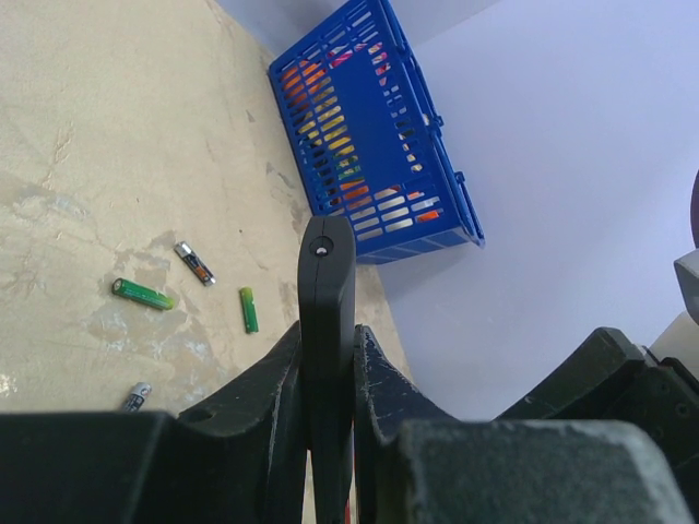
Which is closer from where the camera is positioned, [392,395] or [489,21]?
[392,395]

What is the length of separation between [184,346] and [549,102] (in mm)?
756

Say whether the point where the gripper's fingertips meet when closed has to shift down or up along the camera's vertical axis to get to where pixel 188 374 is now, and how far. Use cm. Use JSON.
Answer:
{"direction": "down", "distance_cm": 5.5}

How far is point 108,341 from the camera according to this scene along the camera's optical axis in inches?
10.16

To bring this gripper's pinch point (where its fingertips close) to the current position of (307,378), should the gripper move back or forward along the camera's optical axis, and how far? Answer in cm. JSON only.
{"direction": "back", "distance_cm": 4.4}

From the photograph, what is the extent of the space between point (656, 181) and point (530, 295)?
275mm

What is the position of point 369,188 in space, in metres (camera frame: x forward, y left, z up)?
(0.585, -0.018, 0.106)

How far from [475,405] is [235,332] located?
561 mm

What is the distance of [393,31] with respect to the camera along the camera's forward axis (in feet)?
1.843

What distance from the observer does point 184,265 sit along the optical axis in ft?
1.123

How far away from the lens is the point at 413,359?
0.830 metres

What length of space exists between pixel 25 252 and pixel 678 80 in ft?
2.969

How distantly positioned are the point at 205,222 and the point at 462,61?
2.230ft

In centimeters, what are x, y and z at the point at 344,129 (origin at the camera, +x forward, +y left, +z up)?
(60.1, 1.7, 19.2)

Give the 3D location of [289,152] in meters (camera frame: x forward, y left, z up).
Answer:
(0.633, 0.099, 0.169)

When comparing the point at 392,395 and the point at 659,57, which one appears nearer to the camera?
the point at 392,395

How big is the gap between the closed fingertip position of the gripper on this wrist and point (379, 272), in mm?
724

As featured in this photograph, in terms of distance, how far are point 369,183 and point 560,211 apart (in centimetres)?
38.3

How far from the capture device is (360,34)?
0.587 metres

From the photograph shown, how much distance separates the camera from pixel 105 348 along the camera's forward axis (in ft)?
0.836

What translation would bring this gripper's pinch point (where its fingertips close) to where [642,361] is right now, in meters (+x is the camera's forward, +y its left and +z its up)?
(0.030, -0.130, -0.016)

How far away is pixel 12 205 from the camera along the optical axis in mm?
233

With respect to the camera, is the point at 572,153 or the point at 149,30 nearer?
the point at 149,30

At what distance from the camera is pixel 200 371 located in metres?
0.319

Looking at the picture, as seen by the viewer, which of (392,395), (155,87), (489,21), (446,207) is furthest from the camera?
(489,21)

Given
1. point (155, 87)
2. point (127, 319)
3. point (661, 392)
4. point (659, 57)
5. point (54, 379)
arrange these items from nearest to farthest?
1. point (661, 392)
2. point (54, 379)
3. point (127, 319)
4. point (155, 87)
5. point (659, 57)

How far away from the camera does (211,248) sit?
38.4 cm
